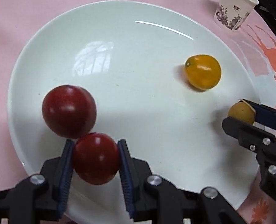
Q: Camera-to-spot at pixel (158,73) range? Give it in mm.
A: Approximately 201 millimeters
Q: What distance separates the spot at pixel (99,196) from the camera? Give it in mm.
A: Approximately 125 millimeters
Q: Depth of the larger red fruit at (69,110) from the viewer? Give it in mm.
A: Approximately 118 millimeters
